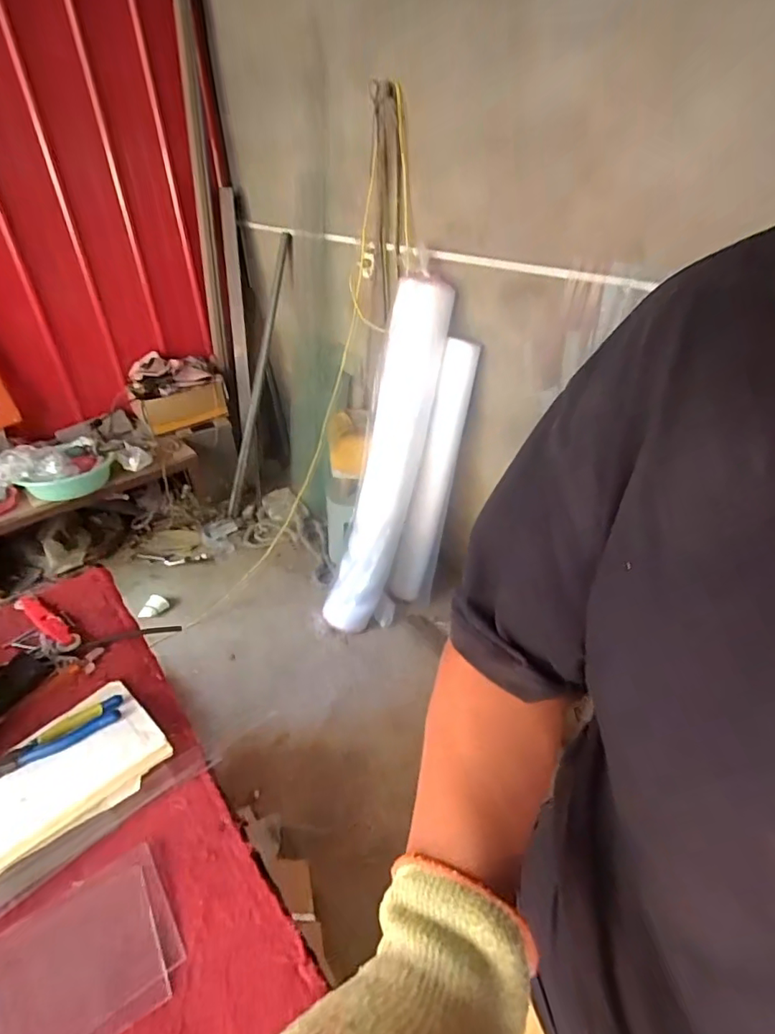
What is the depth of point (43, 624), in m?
0.86
